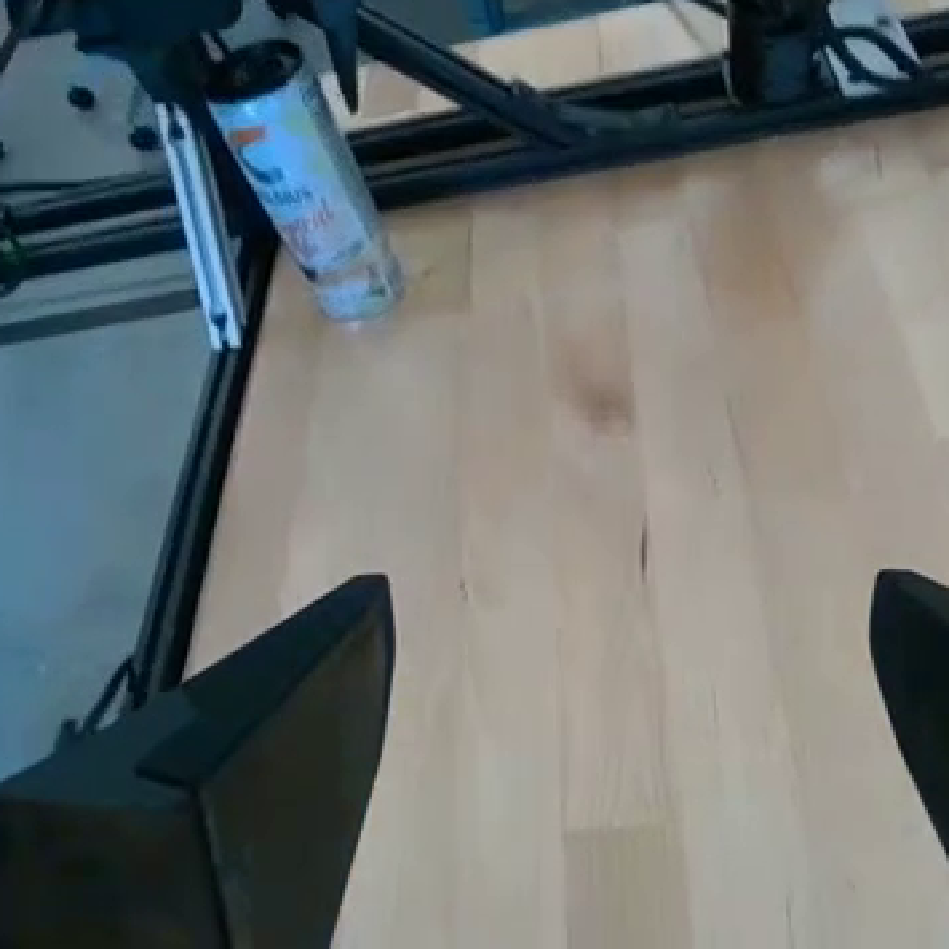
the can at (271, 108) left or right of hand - left
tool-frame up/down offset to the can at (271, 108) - up 0.07 meters
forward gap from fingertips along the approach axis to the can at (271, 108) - 0.37 meters
